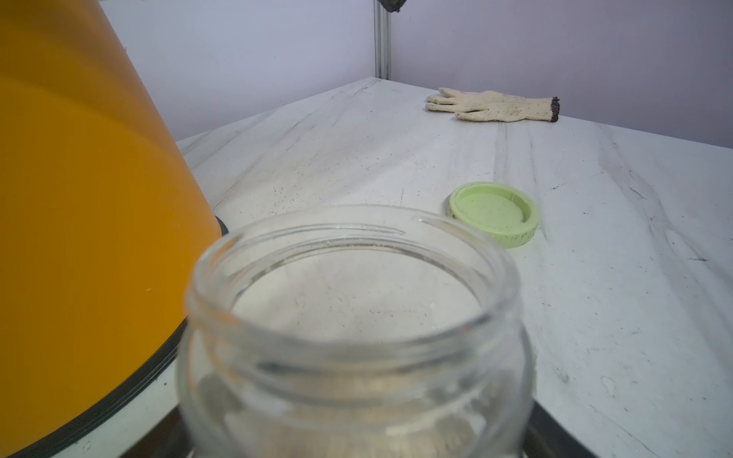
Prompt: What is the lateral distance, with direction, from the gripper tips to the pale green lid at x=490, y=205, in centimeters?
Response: 13.0 centimeters right.

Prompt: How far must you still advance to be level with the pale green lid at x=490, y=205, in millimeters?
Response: Approx. 177 millimeters.

